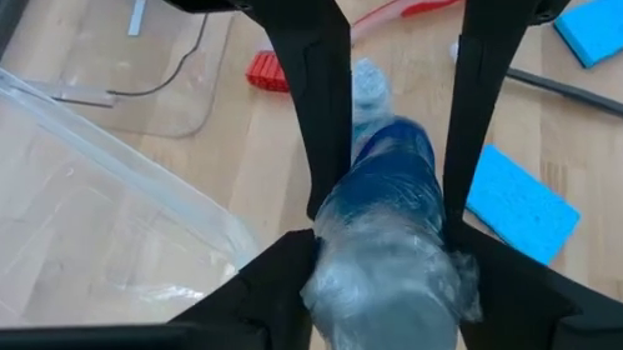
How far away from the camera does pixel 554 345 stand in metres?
0.06

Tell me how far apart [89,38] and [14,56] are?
71mm

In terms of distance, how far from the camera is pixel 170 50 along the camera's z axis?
1.347 ft

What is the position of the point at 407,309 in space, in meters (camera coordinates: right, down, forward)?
(0.016, 0.022, 0.065)

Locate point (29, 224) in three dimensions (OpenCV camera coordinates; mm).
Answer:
(-242, 42, 362)

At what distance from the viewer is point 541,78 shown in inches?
15.04

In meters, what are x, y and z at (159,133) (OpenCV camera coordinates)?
(-0.142, -0.039, 0.386)

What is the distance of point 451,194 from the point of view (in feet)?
0.35

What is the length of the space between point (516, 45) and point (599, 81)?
1.313 ft

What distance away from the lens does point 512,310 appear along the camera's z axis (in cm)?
6.7

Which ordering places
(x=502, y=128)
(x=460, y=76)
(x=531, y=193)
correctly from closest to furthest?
(x=460, y=76)
(x=531, y=193)
(x=502, y=128)

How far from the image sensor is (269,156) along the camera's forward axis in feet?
1.24

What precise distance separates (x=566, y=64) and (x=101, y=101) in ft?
1.54

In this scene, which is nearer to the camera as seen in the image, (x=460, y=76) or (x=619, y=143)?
(x=460, y=76)

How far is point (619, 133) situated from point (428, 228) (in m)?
0.42

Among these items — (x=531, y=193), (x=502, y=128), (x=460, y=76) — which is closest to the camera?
(x=460, y=76)

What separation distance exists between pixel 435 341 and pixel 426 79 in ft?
1.21

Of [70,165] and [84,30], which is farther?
[84,30]

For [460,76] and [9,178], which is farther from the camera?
[9,178]

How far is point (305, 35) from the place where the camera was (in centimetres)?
11.0

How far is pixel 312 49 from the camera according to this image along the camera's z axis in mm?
110

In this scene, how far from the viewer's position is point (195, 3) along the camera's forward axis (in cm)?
15.7

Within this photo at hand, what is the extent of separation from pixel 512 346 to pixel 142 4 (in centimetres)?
46.3
